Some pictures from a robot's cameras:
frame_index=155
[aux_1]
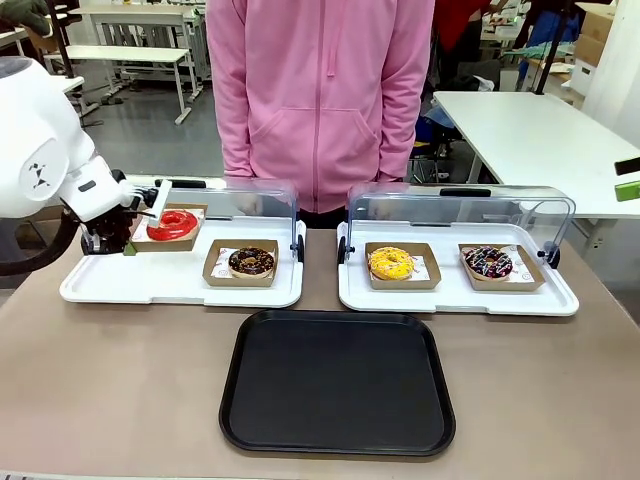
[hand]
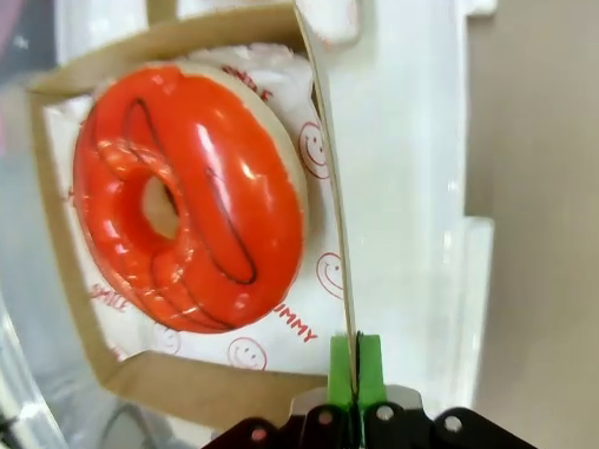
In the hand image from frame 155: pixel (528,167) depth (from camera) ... 8in.
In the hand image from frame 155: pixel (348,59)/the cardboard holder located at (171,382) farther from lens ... Pixel (348,59).
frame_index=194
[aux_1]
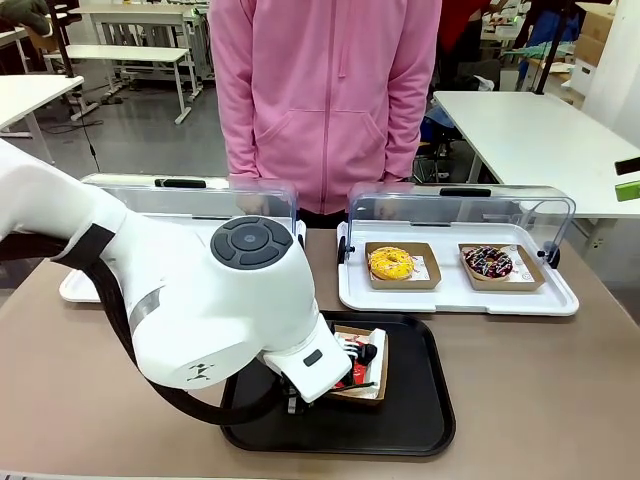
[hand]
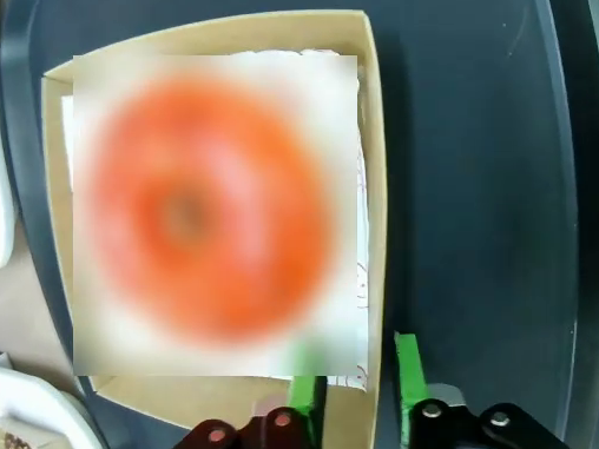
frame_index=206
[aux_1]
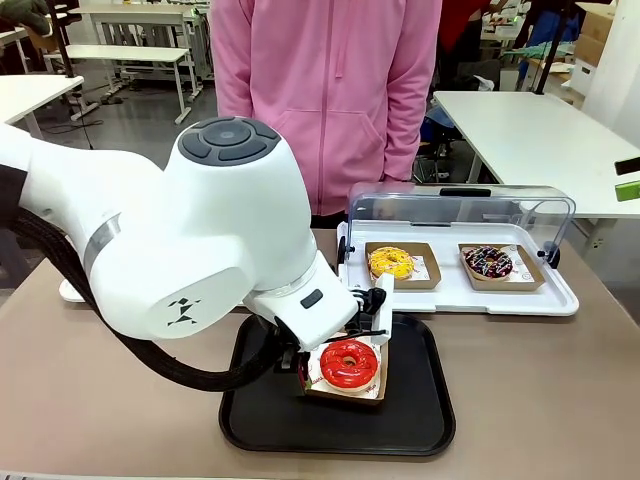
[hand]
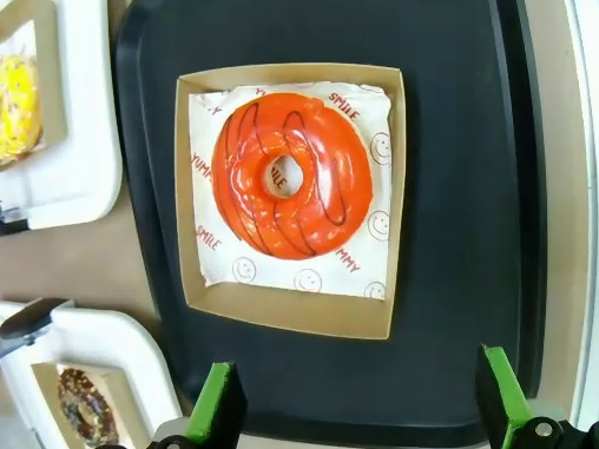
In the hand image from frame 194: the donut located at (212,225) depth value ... 5in.
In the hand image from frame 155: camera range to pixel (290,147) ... 5in.
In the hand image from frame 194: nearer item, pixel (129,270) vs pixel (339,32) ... Pixel (339,32).
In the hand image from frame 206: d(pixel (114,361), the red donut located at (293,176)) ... 10in.
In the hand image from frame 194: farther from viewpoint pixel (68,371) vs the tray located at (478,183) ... Pixel (68,371).
